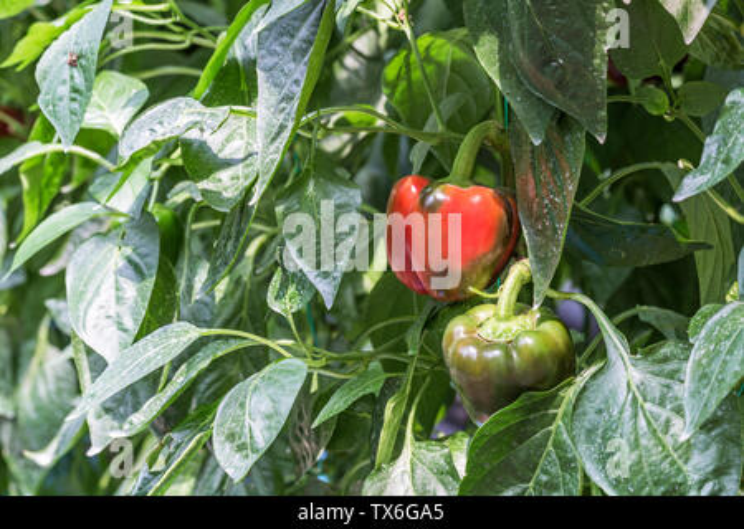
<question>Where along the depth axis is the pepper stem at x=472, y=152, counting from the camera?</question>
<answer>85.9 centimeters.</answer>
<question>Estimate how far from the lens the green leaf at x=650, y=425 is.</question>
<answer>74.1 centimeters.</answer>
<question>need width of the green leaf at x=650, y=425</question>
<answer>8.8 centimeters.</answer>
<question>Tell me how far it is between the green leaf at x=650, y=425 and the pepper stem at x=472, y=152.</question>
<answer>21.3 centimeters.</answer>
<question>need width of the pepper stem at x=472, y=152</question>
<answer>1.2 centimeters.</answer>
